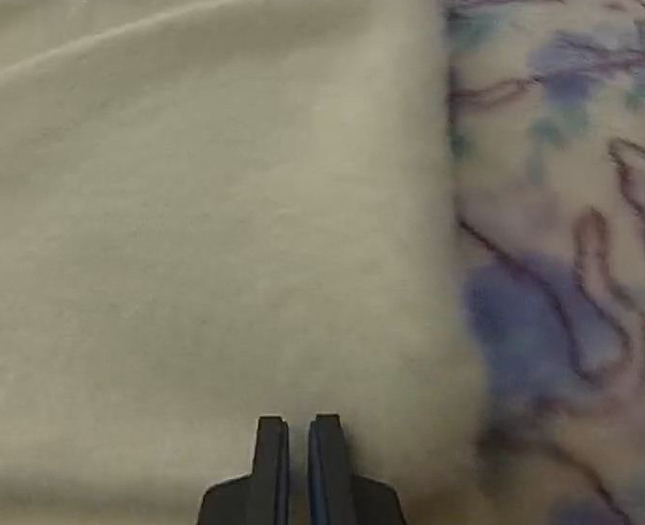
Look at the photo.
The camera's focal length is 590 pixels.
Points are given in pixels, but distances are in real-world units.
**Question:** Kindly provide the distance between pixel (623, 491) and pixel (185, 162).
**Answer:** Approximately 5.8 in.

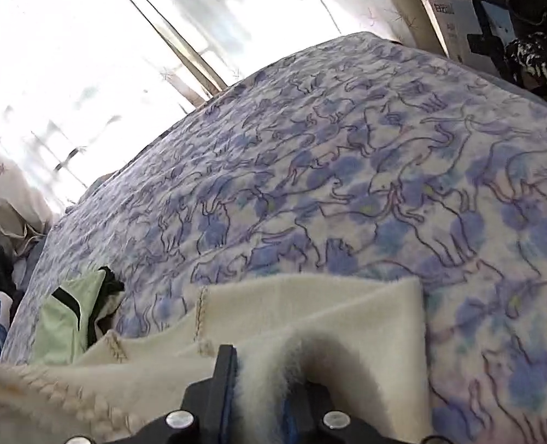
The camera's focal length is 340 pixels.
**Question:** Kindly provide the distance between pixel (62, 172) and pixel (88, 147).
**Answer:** Approximately 7.5 in.

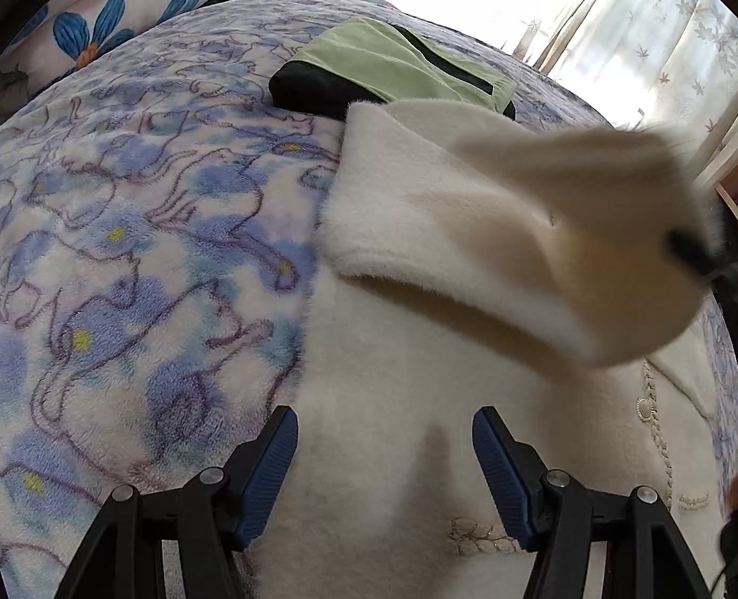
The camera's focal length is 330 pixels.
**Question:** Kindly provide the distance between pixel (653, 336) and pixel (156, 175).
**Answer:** Approximately 12.8 in.

